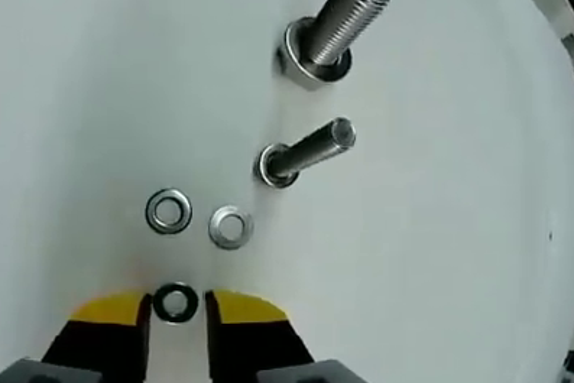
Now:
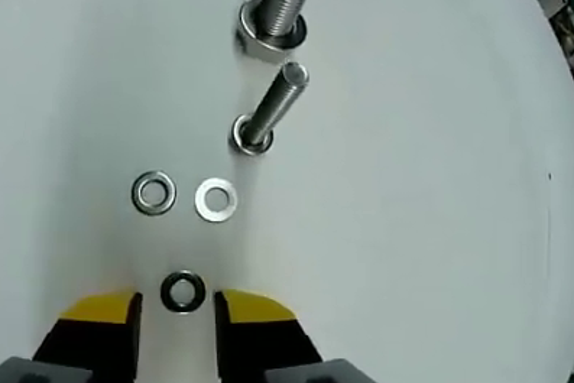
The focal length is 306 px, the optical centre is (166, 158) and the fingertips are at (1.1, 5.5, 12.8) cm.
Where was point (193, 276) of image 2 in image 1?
[186, 288]
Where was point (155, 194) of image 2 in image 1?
[170, 213]
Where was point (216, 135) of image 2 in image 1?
[240, 160]
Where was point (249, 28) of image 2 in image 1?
[292, 50]
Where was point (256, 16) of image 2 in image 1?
[302, 40]
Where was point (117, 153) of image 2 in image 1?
[136, 165]
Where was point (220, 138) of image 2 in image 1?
[245, 164]
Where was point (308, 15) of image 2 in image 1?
[356, 48]
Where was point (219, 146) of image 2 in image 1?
[242, 172]
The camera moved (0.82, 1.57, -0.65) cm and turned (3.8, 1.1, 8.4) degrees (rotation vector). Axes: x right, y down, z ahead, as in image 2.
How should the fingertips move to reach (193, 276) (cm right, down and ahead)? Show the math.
In image 1: (186, 288)
Lens distortion: too large to triangulate
Depth by eye ≈ 12.7 cm
Right of the camera ≈ 1.2 cm
Down from the camera ≈ 5.2 cm
From the fingertips = (right, down, depth) - fingertips = (1.2, 5.2, 12.7) - (1.1, 5.5, 12.8) = (0.1, -0.3, -0.1) cm
Would the fingertips close on that exact spot? yes
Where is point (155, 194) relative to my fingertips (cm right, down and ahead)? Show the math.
In image 1: (170, 213)
Lens distortion: small
Corrected for the turn = (170, 213) rotated by (-3.8, -1.1, -8.4) degrees = (174, 233)
Shift in y = 233 - 194 = 39 px
Pixels from centre = 233 - 158 = 75 px
Depth = (focal length * move down - pixels from centre * move ahead) / shift = (306 * 1.57 - 75 * (-0.65)) / 39 = (480.42 - (-48.75)) / 39 = 529.17 / 39 = 13.6 cm
Right of the camera = (x - centre x) * depth / focal length = (155 - 166) * 13.6 / 306 = -0.5 cm
Down from the camera = (y - centre y) * depth / focal length = (194 - 158) * 13.6 / 306 = 1.6 cm
From the fingertips = (right, down, depth) - fingertips = (-0.5, 1.6, 13.6) - (1.1, 5.5, 12.8) = (-1.6, -3.9, 0.8) cm
Would the fingertips close on that exact spot? no
